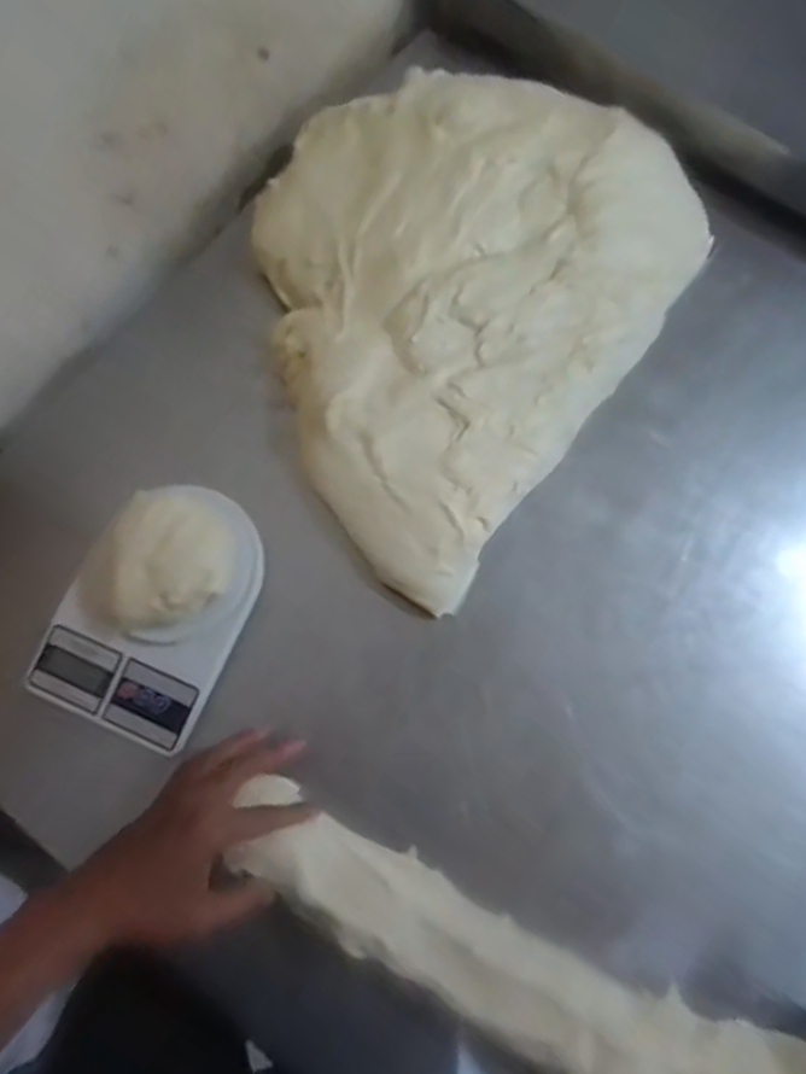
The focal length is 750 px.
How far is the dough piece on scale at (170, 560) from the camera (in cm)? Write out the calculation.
Endpoints: (170, 487), (170, 627)
Real span ≈ 11.4 cm
Span in pixels = 627 - 487 = 140 px
Distance = focal length × real span / span in pixels = 750 × 11.4 / 140 = 61.1 cm
